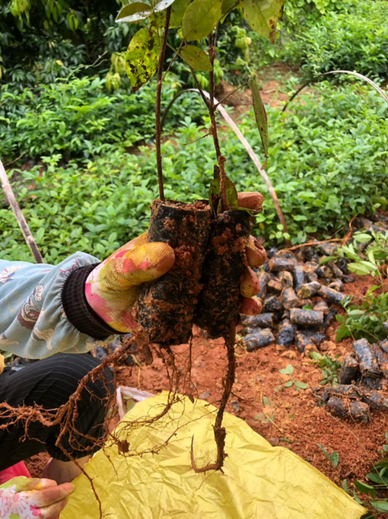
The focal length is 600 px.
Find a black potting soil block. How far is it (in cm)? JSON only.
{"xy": [183, 276], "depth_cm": 45.2}
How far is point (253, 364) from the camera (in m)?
0.75
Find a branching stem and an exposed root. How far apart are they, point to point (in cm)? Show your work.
Branching stem: pixel (158, 104), depth ≈ 43.9 cm
Exposed root: pixel (221, 410), depth ≈ 51.9 cm
Difference across the image ≈ 25.1 cm
Depth difference = 51.9 − 43.9 = 8.0 cm
Total distance = √(difference across the image² + depth difference²) = √(25.1² + 8.0²) = 26.3 cm
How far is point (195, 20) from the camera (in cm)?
41.6
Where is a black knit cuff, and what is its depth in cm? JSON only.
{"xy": [82, 306], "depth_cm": 48.3}
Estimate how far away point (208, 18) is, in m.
0.41
